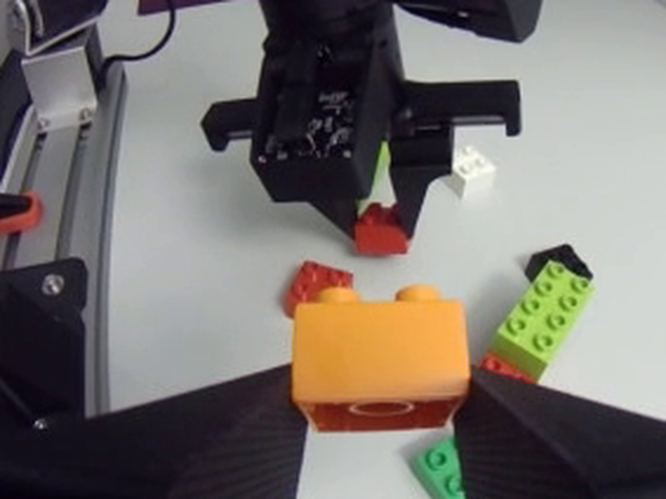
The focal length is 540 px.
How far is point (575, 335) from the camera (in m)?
0.318
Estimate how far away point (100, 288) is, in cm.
29.1
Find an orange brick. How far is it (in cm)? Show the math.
Location: (380, 354)
Edge pixels: (292, 358), (469, 358)
Span in the image = 469 − 292 = 177 px
Physical span ≈ 3.3 cm
Distance from the camera = focal length × physical span ÷ span in the image = 540 × 3.3 ÷ 177 = 10.1 cm
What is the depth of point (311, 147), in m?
0.190
